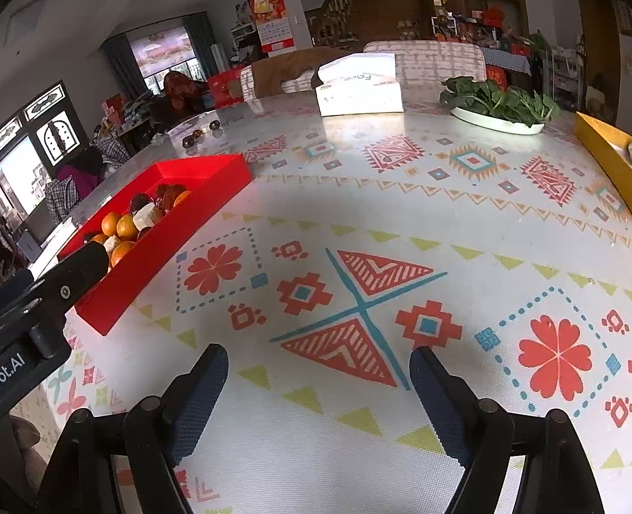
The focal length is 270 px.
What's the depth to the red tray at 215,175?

around 255 millimetres

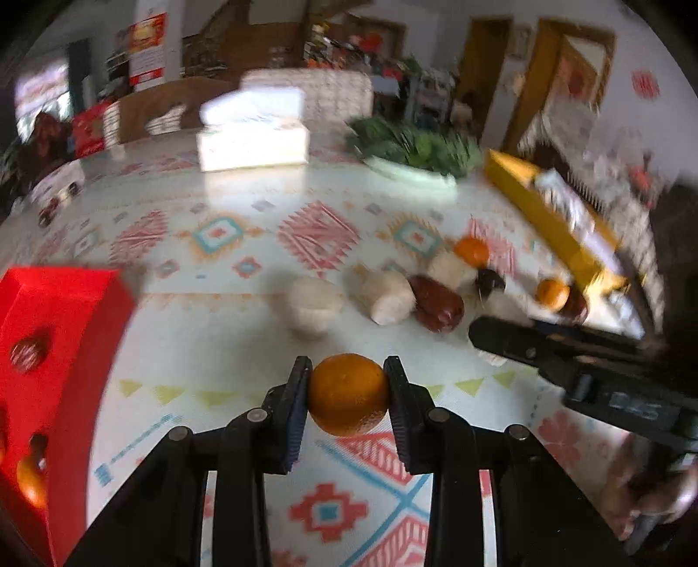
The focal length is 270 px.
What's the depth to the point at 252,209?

around 242 millimetres

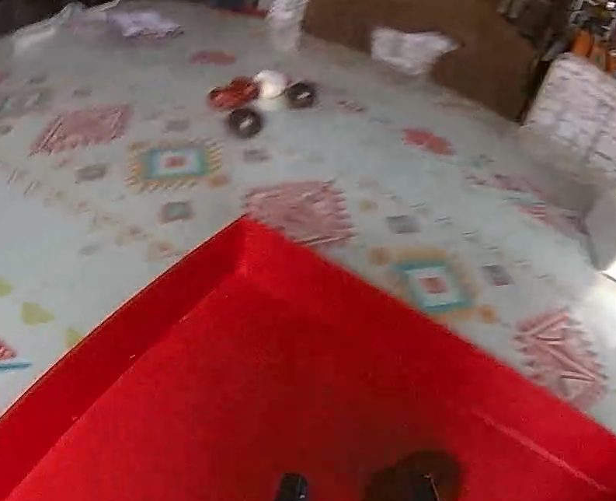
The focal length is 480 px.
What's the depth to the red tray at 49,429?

around 141 millimetres

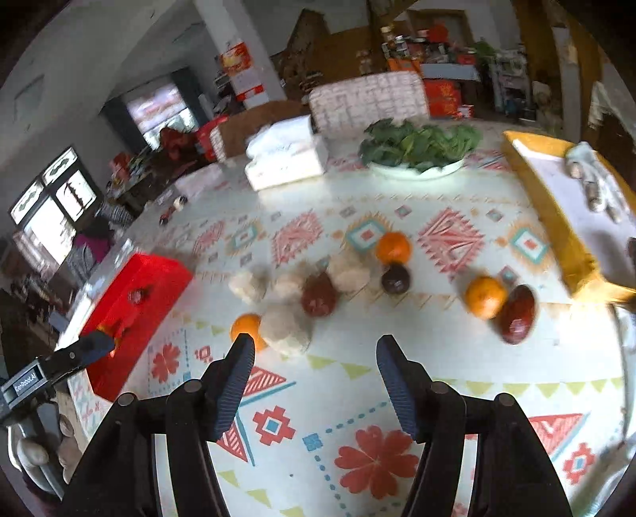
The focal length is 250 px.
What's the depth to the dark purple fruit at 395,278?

around 186 millimetres

